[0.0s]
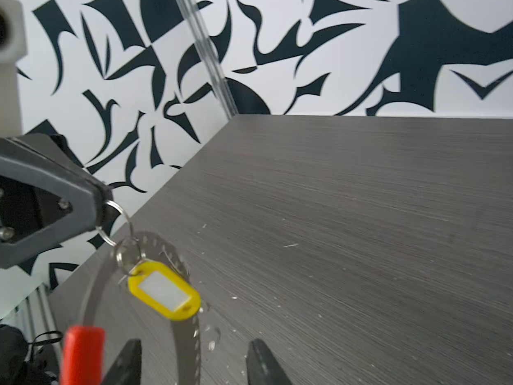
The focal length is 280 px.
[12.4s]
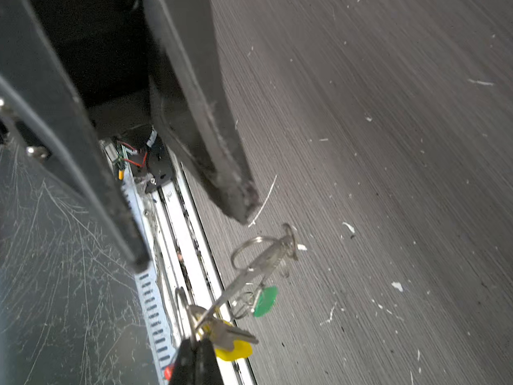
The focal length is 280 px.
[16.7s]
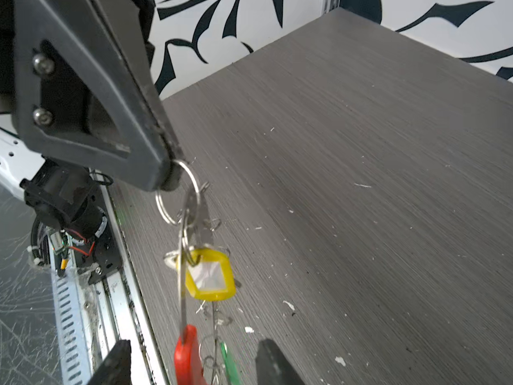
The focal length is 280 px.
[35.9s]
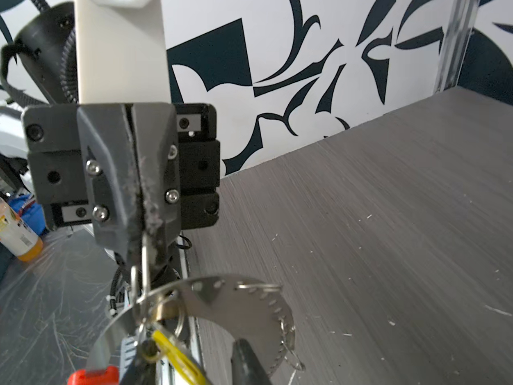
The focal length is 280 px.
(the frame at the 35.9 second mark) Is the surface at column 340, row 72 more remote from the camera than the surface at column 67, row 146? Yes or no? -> yes
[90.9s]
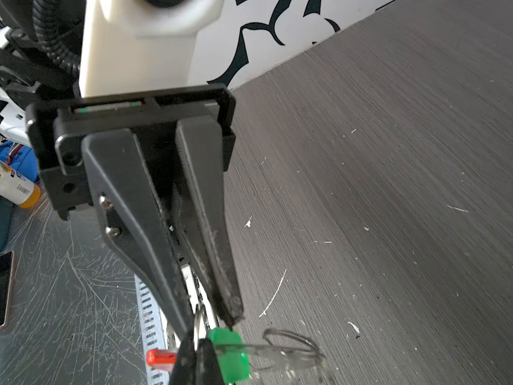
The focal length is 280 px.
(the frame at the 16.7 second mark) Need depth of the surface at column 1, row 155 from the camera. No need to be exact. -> Close to 30 cm.
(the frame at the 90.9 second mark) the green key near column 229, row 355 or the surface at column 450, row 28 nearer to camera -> The closer one is the green key near column 229, row 355.
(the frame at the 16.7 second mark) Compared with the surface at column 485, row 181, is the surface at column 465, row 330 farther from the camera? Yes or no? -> no
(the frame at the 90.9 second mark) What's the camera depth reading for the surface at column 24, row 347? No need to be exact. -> Maybe 44 cm.
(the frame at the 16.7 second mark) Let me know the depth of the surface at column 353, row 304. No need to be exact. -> Maybe 38 cm.
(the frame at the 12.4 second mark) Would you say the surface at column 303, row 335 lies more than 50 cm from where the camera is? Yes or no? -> no
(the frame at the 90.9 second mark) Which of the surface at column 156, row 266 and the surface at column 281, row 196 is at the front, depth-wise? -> Going with the surface at column 156, row 266.
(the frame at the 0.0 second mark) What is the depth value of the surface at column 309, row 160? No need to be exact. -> I'd say 59 cm.
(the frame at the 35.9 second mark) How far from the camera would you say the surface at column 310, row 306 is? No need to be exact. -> About 43 cm from the camera.
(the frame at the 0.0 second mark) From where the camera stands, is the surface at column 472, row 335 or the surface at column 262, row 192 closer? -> Pretty sure it's the surface at column 472, row 335.
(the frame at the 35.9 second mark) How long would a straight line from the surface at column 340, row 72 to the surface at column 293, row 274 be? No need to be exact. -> Roughly 48 cm in a straight line.
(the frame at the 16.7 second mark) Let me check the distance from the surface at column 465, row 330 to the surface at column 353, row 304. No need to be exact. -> 11 cm
